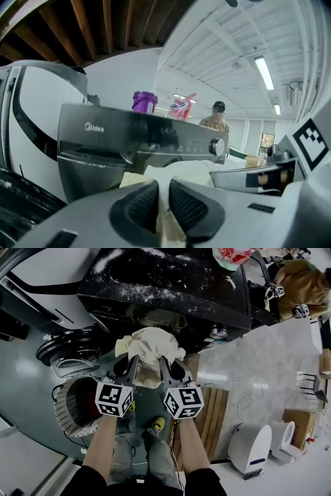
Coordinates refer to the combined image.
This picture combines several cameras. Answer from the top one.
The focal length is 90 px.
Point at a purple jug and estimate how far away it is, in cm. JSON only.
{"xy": [145, 101], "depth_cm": 50.4}
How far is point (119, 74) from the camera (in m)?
1.274
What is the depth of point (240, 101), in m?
2.987
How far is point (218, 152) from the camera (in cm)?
29.1
